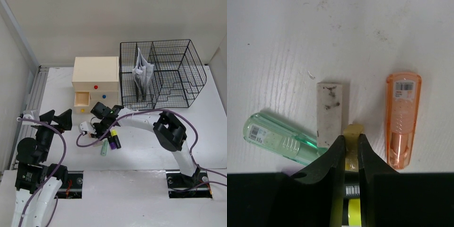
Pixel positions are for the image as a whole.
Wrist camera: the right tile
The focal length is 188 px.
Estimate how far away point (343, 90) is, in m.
0.15
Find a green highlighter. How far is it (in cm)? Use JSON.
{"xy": [278, 139], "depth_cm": 15.4}
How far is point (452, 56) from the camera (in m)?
0.15
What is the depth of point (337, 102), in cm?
14.8
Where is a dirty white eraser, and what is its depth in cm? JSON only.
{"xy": [329, 113], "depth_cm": 15.1}
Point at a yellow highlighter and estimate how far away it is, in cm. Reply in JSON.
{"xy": [353, 131], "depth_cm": 14.5}
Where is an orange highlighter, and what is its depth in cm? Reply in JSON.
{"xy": [402, 118], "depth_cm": 14.8}
